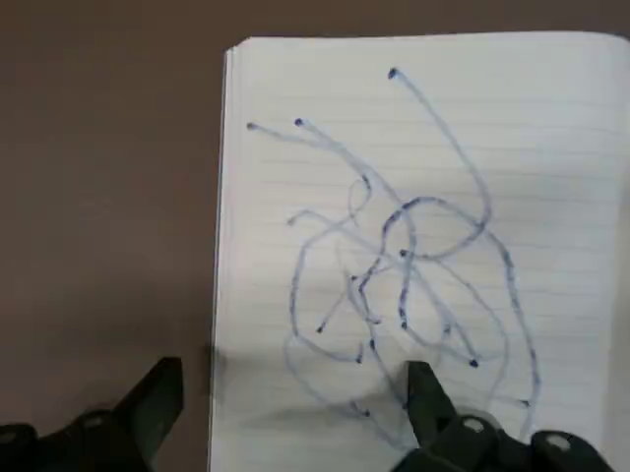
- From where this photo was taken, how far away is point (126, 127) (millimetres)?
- I'd estimate 158 millimetres.
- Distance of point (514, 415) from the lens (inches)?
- That's 5.4 inches.
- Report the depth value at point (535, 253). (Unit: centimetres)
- 13.3 centimetres, roughly.
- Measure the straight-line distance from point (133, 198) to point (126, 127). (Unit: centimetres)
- Around 3.0 centimetres, point to point.
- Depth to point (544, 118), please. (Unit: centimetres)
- Roughly 13.0 centimetres from the viewpoint.
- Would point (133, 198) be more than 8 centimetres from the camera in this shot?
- Yes
